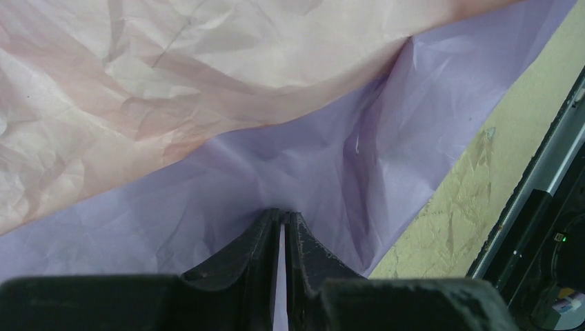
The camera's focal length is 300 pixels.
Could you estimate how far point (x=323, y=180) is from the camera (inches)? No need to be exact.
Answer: 6 inches
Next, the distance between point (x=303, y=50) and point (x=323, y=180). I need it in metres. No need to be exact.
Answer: 0.07 metres
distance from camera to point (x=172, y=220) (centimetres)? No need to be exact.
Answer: 13 centimetres
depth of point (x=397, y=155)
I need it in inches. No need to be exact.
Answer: 7 inches
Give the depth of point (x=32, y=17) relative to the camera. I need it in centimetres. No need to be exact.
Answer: 10 centimetres
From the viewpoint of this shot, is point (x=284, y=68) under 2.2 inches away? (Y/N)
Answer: N
